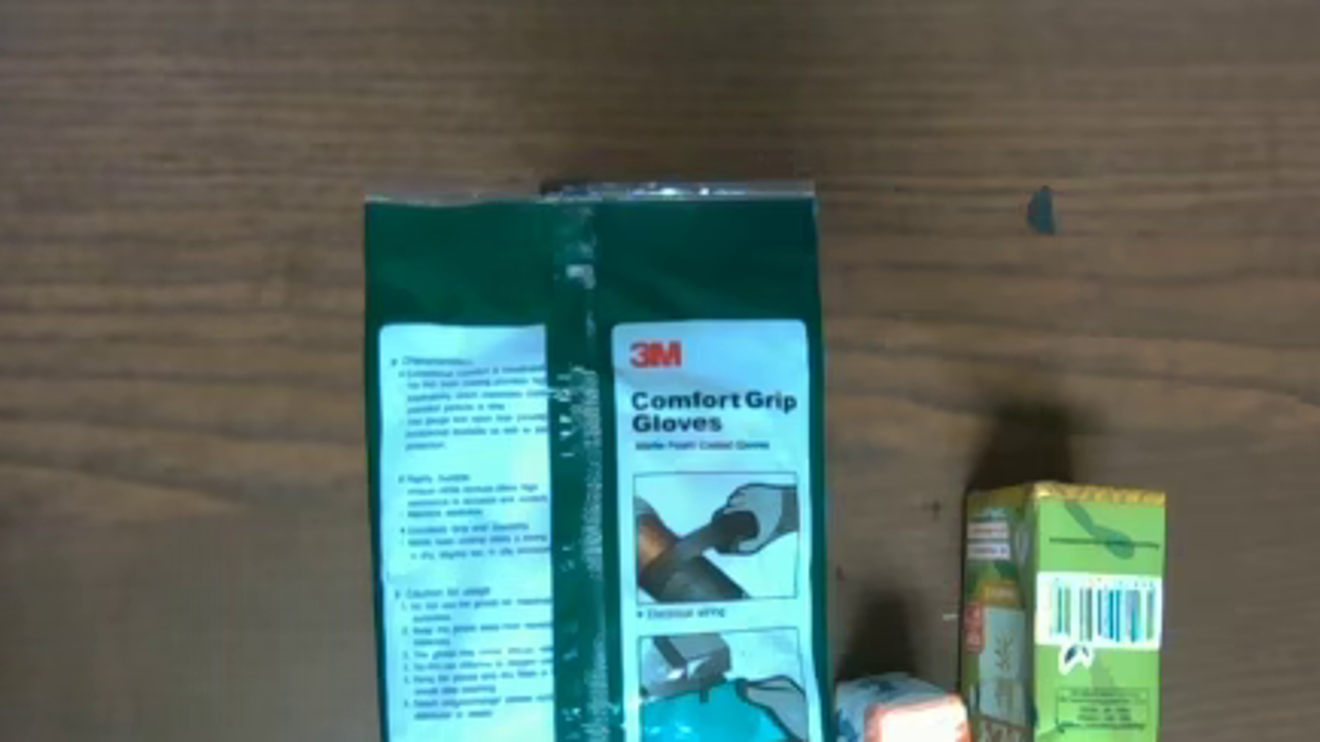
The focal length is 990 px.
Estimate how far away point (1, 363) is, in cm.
29.0
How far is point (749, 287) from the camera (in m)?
0.310
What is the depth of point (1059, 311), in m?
0.328
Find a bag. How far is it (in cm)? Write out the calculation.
Position in the image: (597, 317)
Endpoints: (378, 627), (822, 611)
Apparent size = sqrt((822 - 378)^2 + (627 - 611)^2) = 444 px
True size ≈ 13.2 cm
Depth = focal length * true size / apparent size = 990 * 13.2 / 444 = 29.4 cm
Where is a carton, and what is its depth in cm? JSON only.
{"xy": [1062, 539], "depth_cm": 26.5}
